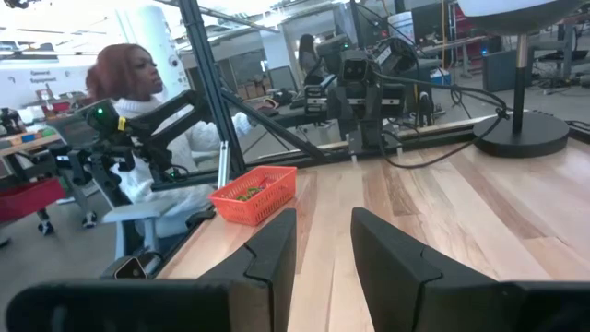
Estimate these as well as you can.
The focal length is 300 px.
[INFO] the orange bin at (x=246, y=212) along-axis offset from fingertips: 36.3 cm.
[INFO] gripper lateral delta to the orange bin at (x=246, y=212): Left 9.7 cm.
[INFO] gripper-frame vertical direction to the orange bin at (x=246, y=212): Down.
